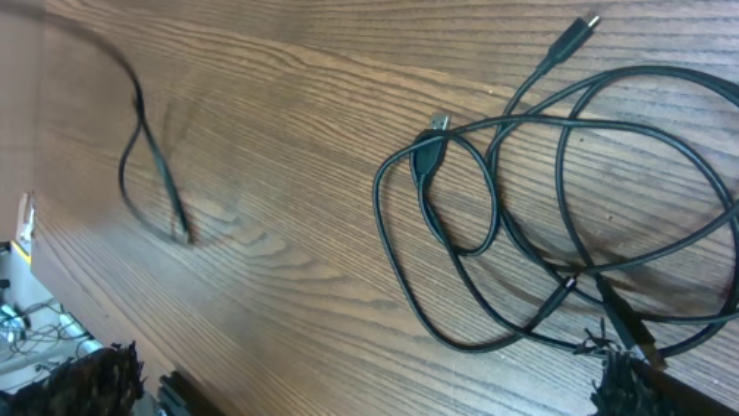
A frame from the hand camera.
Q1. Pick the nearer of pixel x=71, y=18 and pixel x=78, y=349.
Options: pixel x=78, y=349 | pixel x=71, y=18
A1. pixel x=71, y=18

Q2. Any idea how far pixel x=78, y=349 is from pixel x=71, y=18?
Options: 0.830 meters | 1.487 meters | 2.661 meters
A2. 2.661 meters

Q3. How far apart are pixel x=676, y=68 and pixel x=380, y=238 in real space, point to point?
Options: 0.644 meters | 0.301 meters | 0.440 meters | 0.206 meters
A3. 0.206 meters

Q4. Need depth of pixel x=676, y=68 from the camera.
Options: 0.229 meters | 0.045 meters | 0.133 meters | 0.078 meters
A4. 0.229 meters

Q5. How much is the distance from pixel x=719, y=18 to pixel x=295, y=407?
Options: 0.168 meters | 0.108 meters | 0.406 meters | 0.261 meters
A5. 0.406 meters

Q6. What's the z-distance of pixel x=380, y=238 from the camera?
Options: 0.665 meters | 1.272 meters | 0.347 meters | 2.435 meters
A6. 0.347 meters

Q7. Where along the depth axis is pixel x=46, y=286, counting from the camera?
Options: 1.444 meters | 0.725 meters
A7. 0.725 meters

